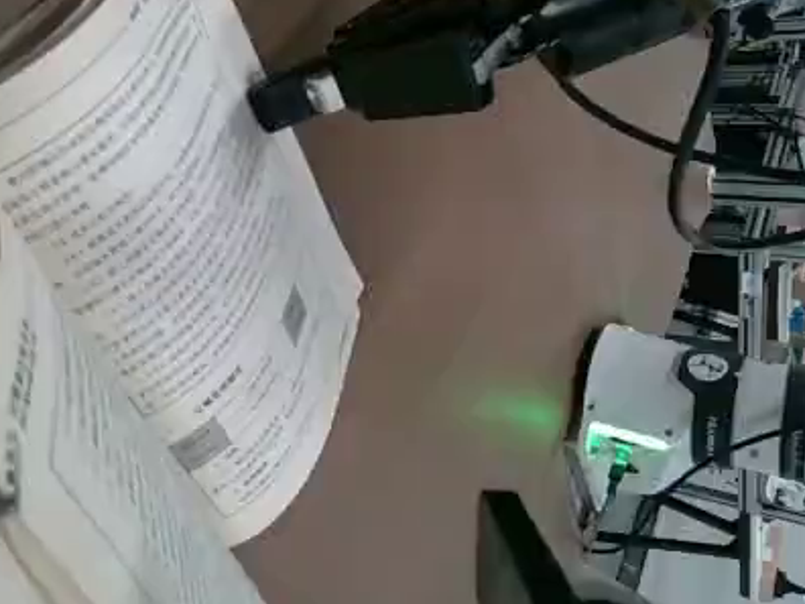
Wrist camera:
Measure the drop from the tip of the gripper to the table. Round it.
Roughly 0.15 meters.
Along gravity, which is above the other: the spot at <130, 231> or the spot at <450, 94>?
The spot at <450, 94>.
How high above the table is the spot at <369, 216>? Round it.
Roughly 0.00 meters.
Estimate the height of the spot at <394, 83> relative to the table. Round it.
Roughly 0.08 meters.
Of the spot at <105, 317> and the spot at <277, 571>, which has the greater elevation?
The spot at <105, 317>.
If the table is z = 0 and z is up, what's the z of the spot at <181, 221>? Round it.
Roughly 0.03 meters.
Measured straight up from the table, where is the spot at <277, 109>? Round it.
Roughly 0.02 meters.
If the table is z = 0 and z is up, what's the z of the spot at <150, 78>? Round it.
Roughly 0.03 meters.
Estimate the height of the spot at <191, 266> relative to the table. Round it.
Roughly 0.03 meters.
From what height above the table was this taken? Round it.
Roughly 0.24 meters.
